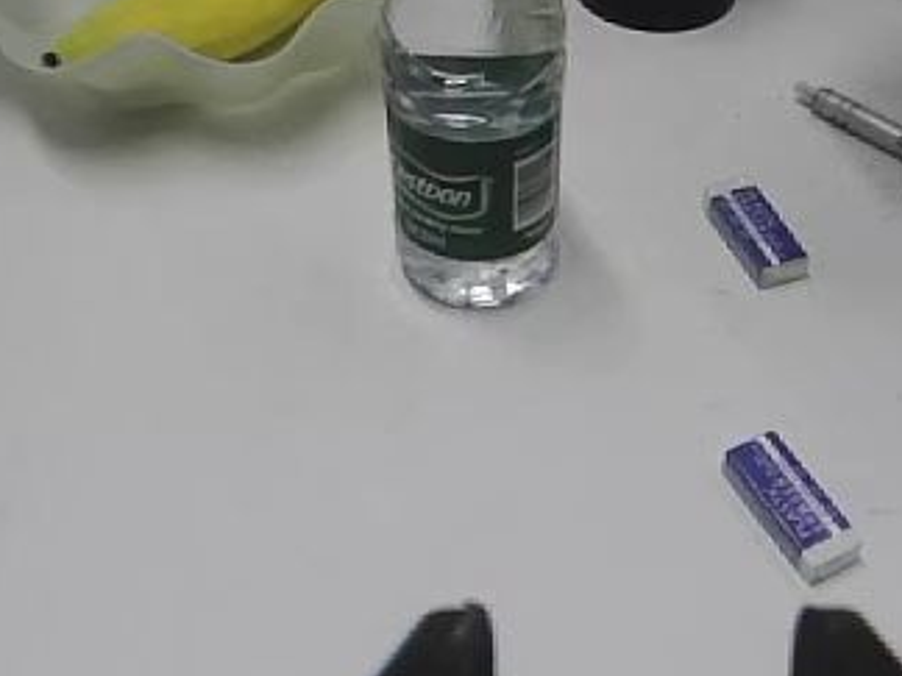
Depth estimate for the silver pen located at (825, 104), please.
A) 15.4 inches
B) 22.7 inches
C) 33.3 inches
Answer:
B
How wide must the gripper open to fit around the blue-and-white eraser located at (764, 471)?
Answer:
0.9 inches
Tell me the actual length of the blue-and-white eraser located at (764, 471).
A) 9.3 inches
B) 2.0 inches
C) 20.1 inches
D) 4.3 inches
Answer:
B
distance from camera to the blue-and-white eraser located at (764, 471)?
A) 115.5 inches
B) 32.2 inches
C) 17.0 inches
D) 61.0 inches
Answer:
C
